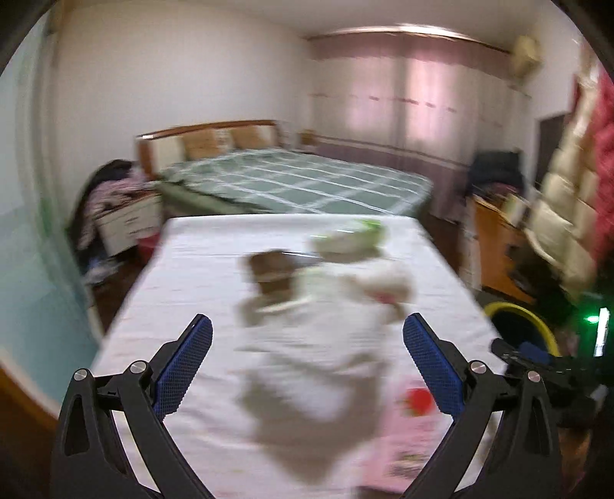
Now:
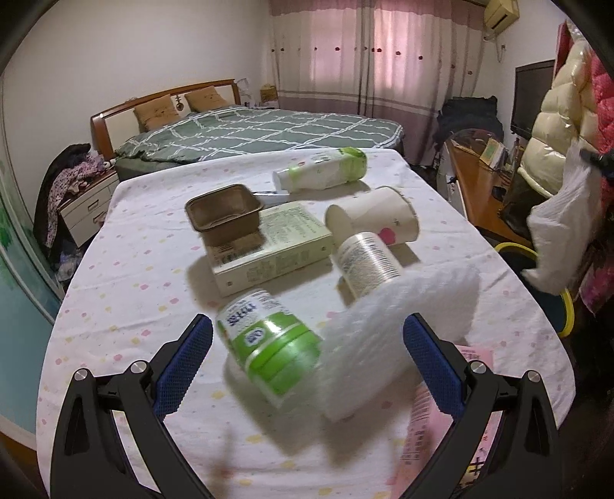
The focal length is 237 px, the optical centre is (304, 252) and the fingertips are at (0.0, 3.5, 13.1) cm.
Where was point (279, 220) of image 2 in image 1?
[308, 280]
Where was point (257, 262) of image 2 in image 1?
[289, 308]
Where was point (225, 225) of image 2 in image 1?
[269, 282]
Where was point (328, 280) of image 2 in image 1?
[338, 325]
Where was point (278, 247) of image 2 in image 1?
[305, 300]
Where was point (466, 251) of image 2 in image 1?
[453, 312]
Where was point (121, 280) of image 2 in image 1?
[180, 304]
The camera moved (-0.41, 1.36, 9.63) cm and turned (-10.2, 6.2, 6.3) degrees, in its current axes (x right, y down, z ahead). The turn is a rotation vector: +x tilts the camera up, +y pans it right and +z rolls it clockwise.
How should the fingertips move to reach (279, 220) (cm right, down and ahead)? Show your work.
In image 1: (308, 280)
Lens distortion: small
Without the rotation = (308, 280) rotated by (10.2, -6.2, -6.3) degrees = (283, 239)
Disparity in y = 239 - 220 = 19 px
Pixels from centre = 239 - 252 = -13 px
Depth = (focal length · move down - pixels from centre · move ahead) / disparity = (237 · 1.36 - (-13) · 9.63) / 19 = (322.32 - (-125.19)) / 19 = 447.51 / 19 = 23.6 cm
Right of the camera = (x - centre x) · depth / focal length = (279 - 304) · 23.6 / 237 = -2.5 cm
Down from the camera = (y - centre y) · depth / focal length = (220 - 252) · 23.6 / 237 = -3.2 cm
Offset = (right, down, depth) - fingertips = (-2.5, -3.2, 23.6) - (0.0, 3.5, 13.1) = (-2.5, -6.7, 10.5) cm
Between the fingers? no
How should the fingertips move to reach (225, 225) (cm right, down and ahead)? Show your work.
In image 1: (269, 282)
Lens distortion: too large to triangulate
Depth by eye ≈ 19.7 cm
Right of the camera ≈ -6.9 cm
Down from the camera ≈ -2.4 cm
Offset = (right, down, depth) - fingertips = (-6.9, -2.4, 19.7) - (0.0, 3.5, 13.1) = (-6.9, -5.9, 6.6) cm
Between the fingers? no
